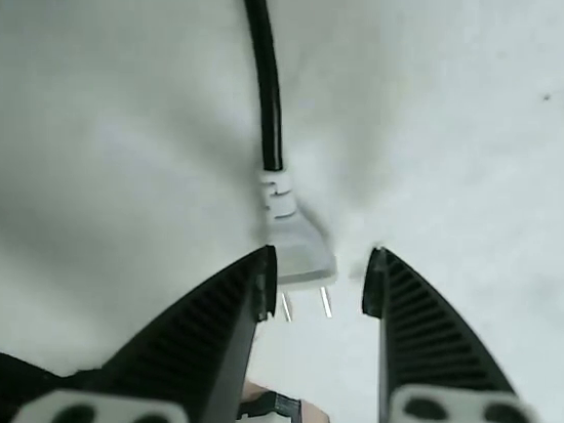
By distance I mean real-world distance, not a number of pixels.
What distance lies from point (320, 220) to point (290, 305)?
0.130 feet

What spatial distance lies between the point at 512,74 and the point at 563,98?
14 mm

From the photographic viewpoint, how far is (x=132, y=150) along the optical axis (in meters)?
0.127

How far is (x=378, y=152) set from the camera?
117mm

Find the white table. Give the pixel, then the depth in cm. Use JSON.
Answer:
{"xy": [504, 115], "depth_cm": 10.6}

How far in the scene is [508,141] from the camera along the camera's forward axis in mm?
110

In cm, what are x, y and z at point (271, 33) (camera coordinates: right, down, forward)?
(-0.2, -3.9, 10.2)

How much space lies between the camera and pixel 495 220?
125mm

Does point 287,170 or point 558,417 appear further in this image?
point 558,417

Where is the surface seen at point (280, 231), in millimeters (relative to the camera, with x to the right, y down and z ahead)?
(0, 6, 132)

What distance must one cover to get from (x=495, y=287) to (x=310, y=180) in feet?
0.223

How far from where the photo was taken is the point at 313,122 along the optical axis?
0.374 feet

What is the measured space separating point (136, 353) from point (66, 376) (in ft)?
0.459

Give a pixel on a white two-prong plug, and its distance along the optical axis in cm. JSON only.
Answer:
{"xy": [298, 248], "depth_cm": 13.3}

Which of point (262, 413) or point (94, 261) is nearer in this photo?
point (94, 261)

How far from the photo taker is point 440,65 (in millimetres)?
101

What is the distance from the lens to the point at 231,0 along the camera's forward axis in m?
0.099

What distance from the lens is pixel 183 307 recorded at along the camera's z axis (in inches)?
4.16

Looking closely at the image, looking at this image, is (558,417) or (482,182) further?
(558,417)
